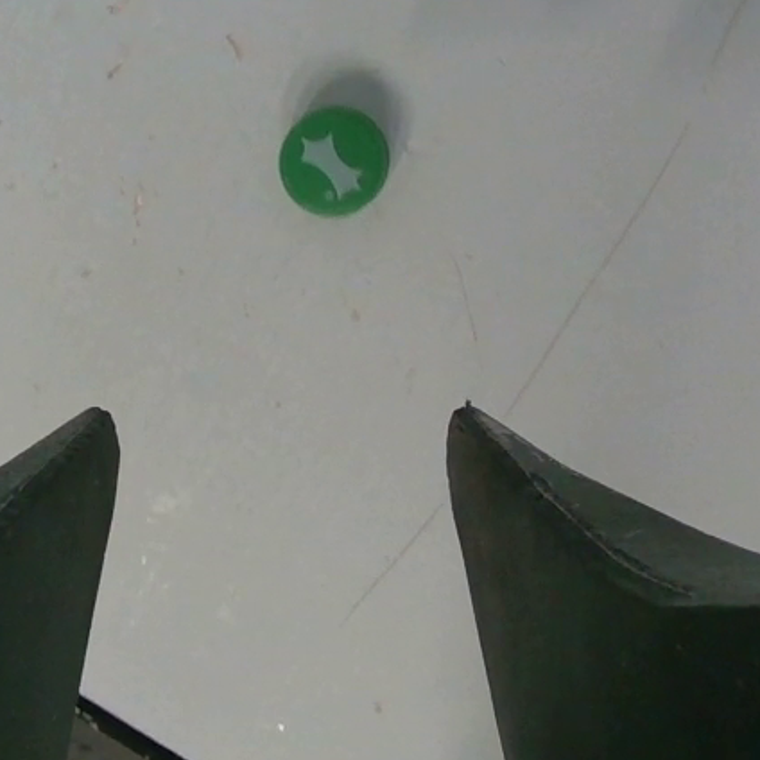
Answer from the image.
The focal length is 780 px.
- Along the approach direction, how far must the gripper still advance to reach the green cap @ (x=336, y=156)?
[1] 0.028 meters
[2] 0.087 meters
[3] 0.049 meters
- [2]
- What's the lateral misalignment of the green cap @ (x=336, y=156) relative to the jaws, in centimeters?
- right by 1.5 centimeters
